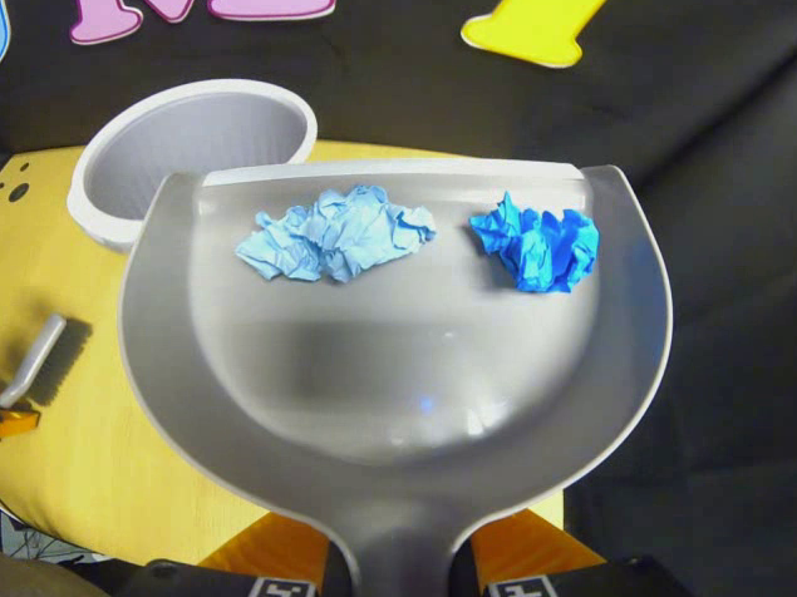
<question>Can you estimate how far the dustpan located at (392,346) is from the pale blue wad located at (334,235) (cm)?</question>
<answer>~5.5 cm</answer>
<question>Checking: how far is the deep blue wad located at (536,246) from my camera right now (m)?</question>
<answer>~0.147 m</answer>
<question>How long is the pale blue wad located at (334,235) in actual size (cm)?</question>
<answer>~7.8 cm</answer>
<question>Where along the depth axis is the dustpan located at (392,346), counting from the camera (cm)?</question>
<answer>~15.4 cm</answer>
